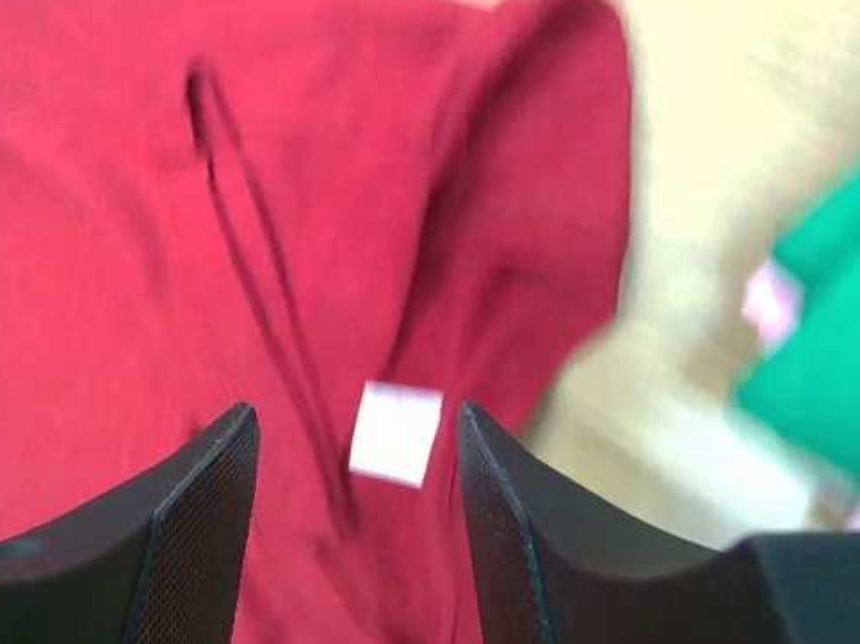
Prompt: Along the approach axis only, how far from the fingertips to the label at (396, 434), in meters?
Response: 0.045

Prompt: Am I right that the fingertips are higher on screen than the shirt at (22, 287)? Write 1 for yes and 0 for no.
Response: 0

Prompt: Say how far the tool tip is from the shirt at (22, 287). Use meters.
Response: 0.216

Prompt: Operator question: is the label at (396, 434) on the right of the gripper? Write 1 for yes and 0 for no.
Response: 1

